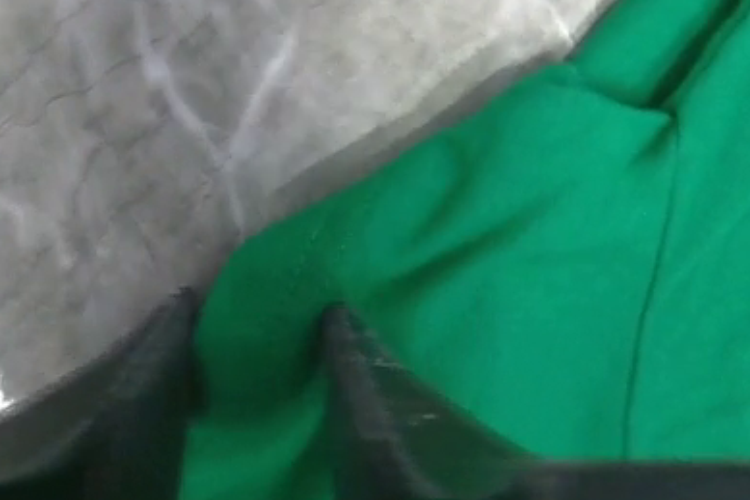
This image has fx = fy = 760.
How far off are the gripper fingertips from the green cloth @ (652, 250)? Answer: roughly 0.095 m
